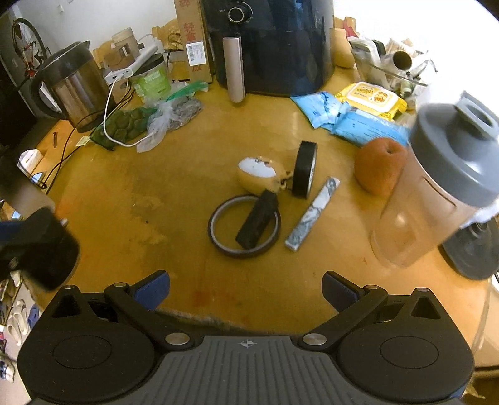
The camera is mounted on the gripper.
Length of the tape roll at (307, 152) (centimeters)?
6.6
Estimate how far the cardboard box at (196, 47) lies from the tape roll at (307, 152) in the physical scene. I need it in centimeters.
40.1
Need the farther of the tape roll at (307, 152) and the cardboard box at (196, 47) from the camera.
cardboard box
